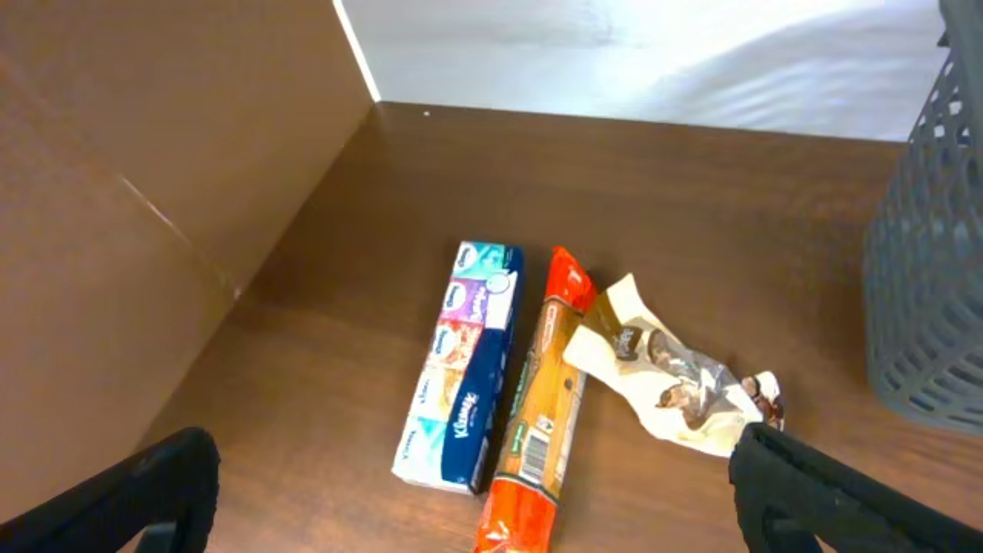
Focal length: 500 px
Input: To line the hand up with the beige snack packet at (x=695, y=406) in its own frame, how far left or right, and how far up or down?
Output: Right 19 centimeters; down 24 centimeters.
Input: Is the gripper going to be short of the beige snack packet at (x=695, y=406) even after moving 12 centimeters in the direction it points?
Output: Yes.
